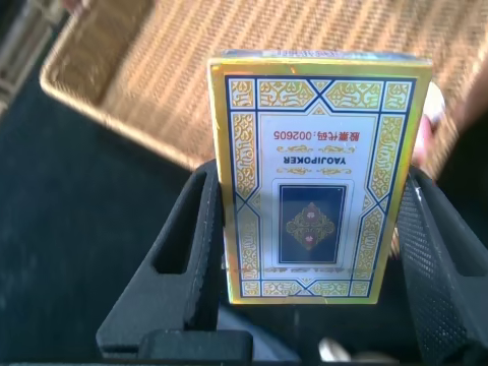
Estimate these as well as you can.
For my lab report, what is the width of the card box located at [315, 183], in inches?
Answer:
2.6
